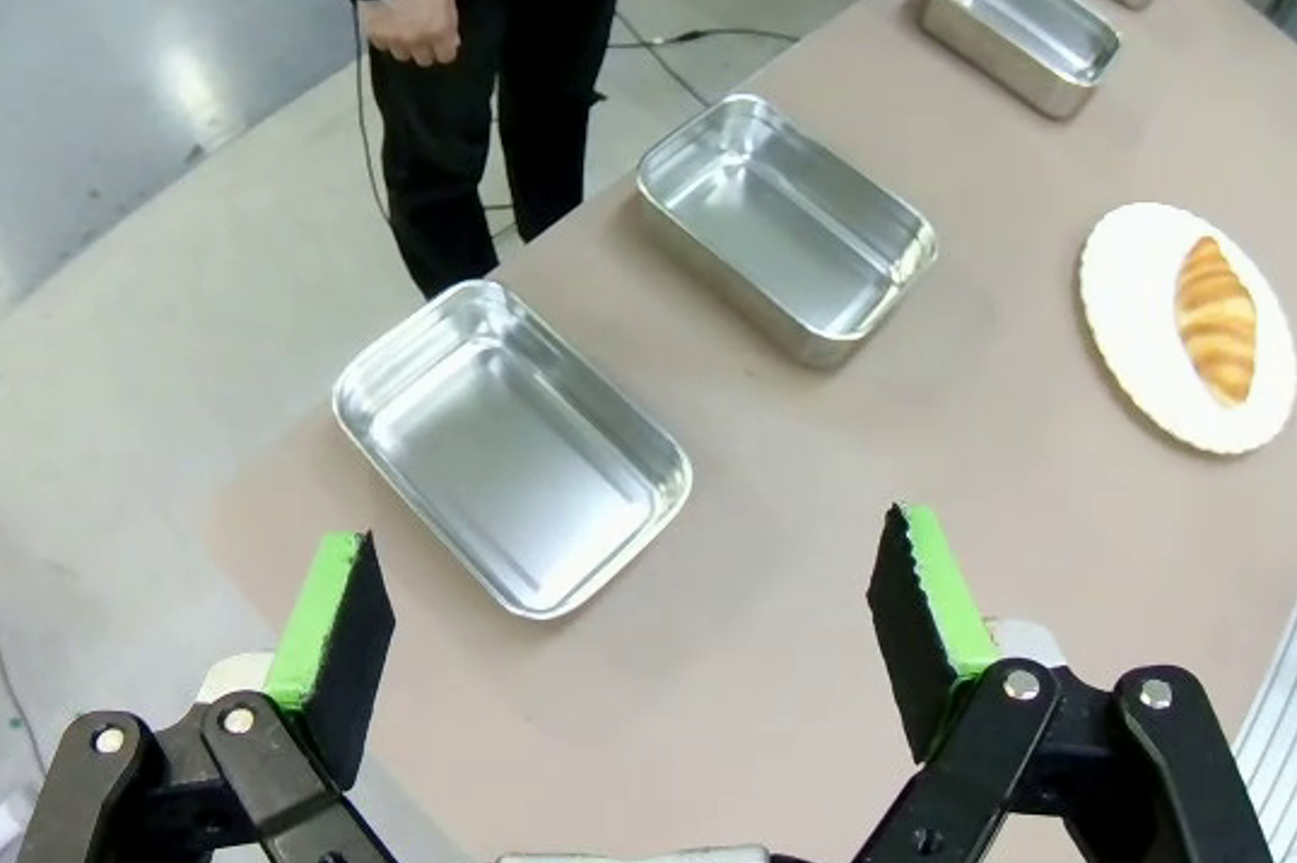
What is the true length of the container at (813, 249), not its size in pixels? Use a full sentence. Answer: Measured end to end, the container at (813, 249) is approximately 18.8 centimetres.
